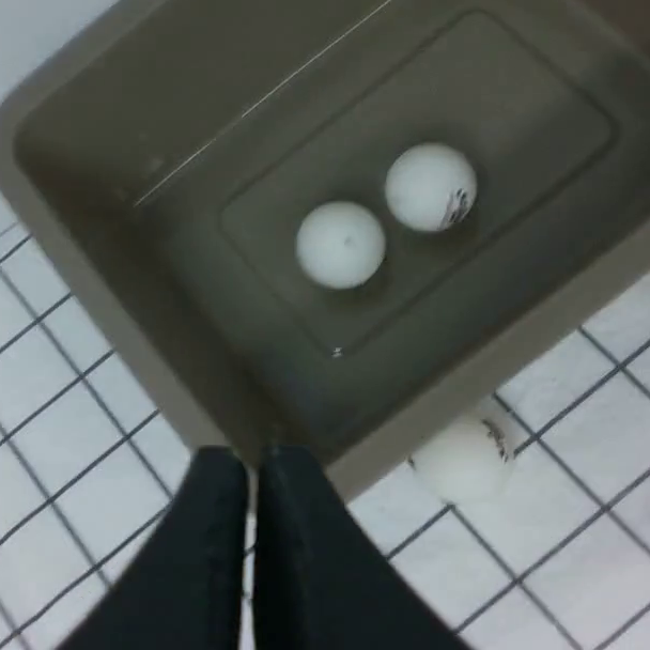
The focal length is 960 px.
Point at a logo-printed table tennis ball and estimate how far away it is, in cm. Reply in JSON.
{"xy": [464, 461], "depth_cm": 38.6}
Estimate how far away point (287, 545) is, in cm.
9.1
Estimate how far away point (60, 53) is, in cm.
41.1
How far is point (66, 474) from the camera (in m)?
0.46
